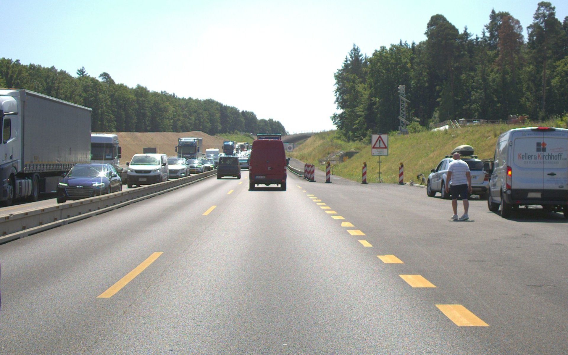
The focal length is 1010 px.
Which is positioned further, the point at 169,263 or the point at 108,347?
the point at 169,263

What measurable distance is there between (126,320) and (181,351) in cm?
174

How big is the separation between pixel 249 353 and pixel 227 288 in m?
4.16

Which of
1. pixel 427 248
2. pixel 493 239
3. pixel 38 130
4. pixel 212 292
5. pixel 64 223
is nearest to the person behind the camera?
pixel 212 292

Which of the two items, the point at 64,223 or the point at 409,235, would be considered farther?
the point at 64,223

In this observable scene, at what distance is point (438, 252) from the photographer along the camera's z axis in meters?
17.5

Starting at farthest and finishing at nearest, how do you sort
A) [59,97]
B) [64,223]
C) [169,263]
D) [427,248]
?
[59,97] → [64,223] → [427,248] → [169,263]

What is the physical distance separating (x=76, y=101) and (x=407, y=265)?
29.8 metres

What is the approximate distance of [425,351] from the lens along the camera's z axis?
8.43 meters

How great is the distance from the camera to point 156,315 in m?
10.1

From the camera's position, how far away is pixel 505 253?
17448 mm

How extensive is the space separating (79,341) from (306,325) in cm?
218

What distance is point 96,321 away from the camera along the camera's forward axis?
9805 millimetres

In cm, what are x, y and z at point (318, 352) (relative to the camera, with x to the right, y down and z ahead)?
(29, 144, 821)

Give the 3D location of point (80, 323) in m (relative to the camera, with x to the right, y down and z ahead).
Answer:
(-1.91, 1.41, 9.62)

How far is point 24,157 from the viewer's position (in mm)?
34201

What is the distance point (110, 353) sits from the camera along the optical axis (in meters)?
8.15

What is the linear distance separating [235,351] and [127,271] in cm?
612

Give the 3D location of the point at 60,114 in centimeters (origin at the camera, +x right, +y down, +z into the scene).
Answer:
(-868, -230, 3964)

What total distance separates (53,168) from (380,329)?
30.7 m

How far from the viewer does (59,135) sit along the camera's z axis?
3958 centimetres

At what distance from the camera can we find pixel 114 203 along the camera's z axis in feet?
101
